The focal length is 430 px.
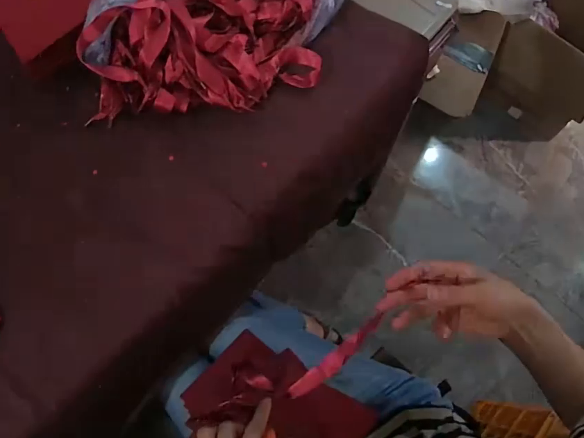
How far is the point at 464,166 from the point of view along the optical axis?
4.280 ft

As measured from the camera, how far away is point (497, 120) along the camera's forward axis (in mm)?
1328

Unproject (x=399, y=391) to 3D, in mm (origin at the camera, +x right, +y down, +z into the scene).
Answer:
(146, 236, 534)

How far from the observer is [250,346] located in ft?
1.862

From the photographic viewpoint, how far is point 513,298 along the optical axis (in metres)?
0.378

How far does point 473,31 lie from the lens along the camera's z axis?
84.4 centimetres

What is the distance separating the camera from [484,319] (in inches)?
15.48

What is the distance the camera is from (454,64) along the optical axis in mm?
796

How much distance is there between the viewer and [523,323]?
0.373 meters

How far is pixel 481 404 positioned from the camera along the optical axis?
1.060 m
